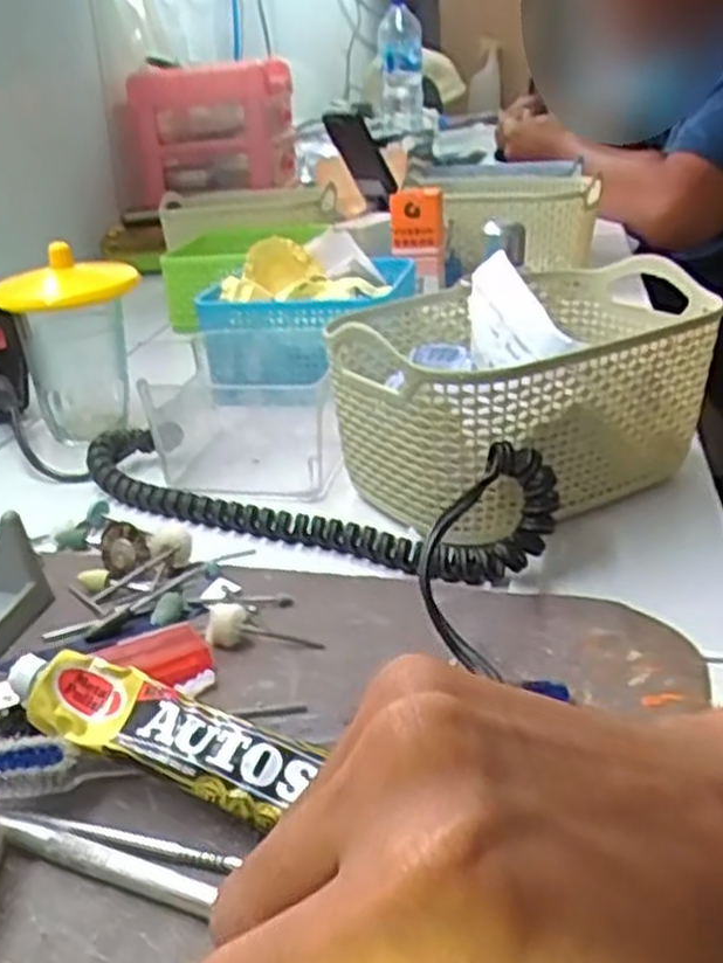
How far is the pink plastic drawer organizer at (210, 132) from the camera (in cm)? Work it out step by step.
Endpoints: (127, 132), (293, 132)
True span ≈ 21.0 cm
Span in pixels = 293 - 127 = 166 px
Focal length ≈ 920 px
Depth = focal length · true span / span in pixels = 920 · 21.0 / 166 = 116.4 cm
